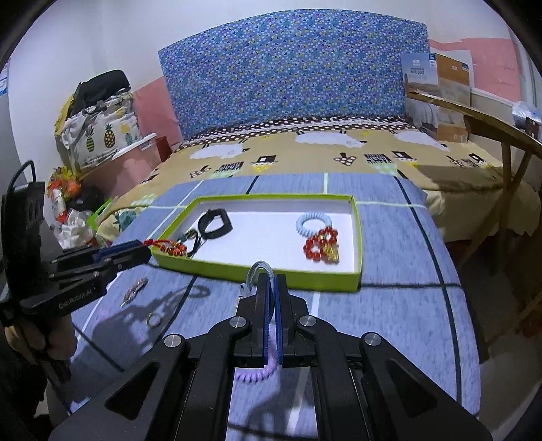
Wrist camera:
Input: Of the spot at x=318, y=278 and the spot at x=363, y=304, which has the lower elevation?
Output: spot at x=363, y=304
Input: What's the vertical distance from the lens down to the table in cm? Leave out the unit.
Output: 19.1
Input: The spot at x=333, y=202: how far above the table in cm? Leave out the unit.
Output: 1.8
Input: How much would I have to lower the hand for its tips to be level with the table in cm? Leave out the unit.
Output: 8.5
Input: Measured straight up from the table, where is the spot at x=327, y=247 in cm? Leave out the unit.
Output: 2.0
